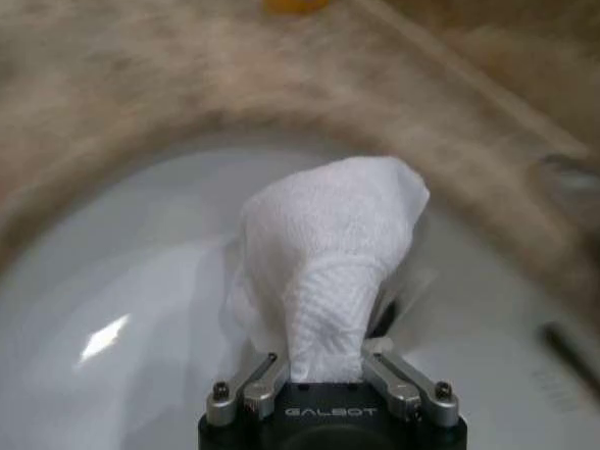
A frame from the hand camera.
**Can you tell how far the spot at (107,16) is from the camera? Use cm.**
I'd say 29.6 cm.

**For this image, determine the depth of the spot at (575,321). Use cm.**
Its depth is about 18.5 cm.

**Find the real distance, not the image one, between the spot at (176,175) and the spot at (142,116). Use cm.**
Just about 3.7 cm.

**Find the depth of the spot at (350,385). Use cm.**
Its depth is about 14.1 cm.

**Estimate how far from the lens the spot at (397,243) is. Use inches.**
7.2 in.

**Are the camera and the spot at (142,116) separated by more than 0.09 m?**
yes

